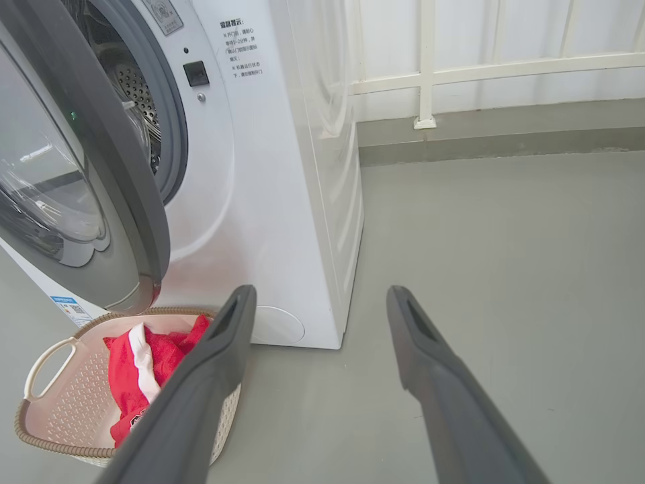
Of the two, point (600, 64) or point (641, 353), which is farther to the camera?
point (600, 64)

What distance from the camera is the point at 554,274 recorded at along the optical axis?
0.63 m

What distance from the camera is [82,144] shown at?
20.4 cm

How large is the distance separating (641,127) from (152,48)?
4.000ft

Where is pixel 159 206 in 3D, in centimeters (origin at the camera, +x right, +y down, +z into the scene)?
(-13.4, -2.9, 26.5)

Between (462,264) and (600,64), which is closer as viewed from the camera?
(462,264)

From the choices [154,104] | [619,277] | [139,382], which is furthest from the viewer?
[619,277]

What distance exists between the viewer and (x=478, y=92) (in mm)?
1093

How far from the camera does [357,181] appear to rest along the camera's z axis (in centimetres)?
71.6

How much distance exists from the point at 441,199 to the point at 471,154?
238 mm

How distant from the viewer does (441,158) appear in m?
1.04

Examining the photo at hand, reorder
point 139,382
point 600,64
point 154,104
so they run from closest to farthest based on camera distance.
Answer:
point 154,104, point 139,382, point 600,64

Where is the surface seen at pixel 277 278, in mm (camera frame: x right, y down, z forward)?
(-62, 51, 455)

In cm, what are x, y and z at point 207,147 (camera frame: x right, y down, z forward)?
(-13.0, -10.7, 36.9)

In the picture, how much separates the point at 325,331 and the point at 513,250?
1.499 ft

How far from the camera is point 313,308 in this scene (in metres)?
0.48

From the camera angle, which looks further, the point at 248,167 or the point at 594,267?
the point at 594,267

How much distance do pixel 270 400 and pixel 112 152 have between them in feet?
1.42

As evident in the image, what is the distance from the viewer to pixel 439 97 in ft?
3.67

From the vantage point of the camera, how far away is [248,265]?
448 mm

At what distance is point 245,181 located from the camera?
0.37 m

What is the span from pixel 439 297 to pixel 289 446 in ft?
1.20

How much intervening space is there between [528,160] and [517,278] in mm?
539
